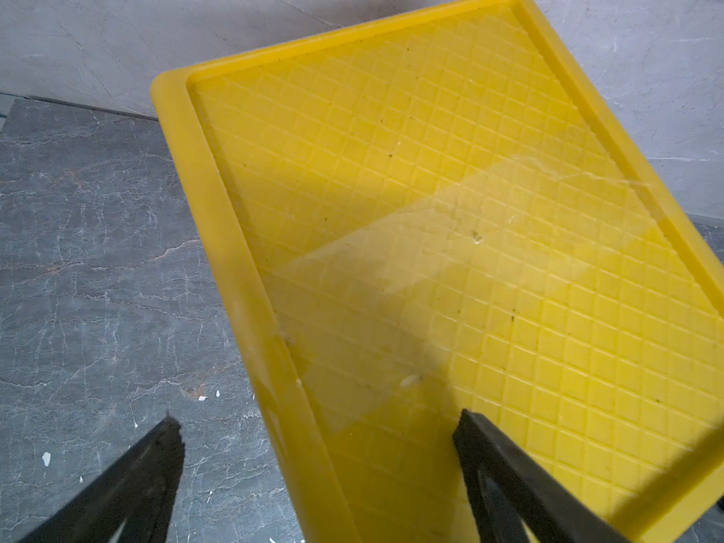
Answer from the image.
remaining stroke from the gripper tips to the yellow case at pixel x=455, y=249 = 1.6 in.
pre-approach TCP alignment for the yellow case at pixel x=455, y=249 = Right: 1.9 in / up: 1.6 in.
